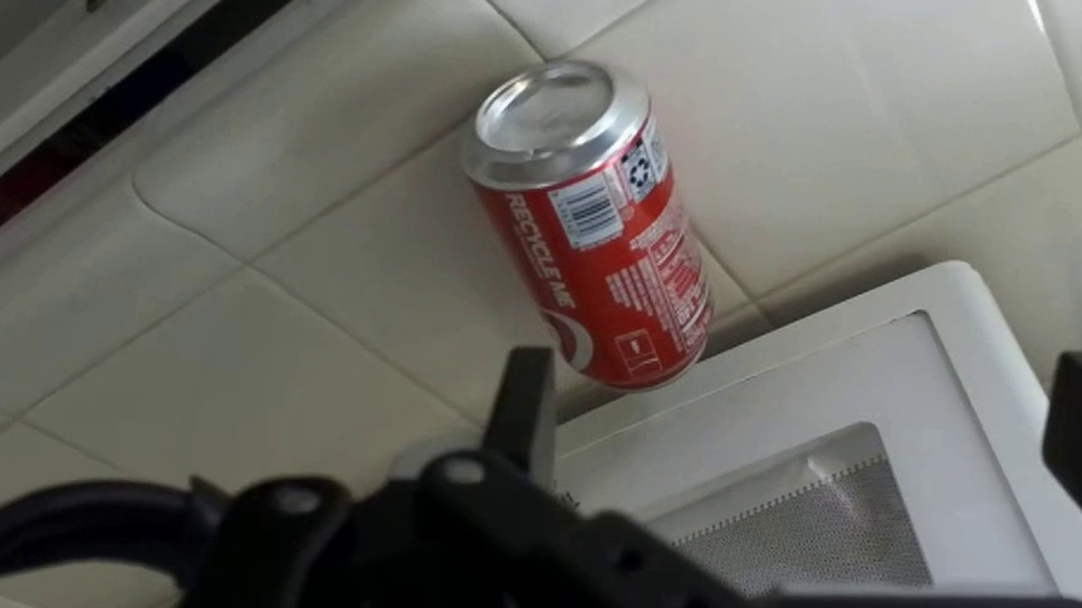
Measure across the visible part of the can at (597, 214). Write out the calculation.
Physical span ≈ 12.3 cm
Edges: (524, 71), (680, 375)
Apparent span = √((680 − 524)² + (375 − 71)²) = 342 px
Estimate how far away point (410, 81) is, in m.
0.317
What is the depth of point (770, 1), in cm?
31.3
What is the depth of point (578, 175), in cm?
27.5
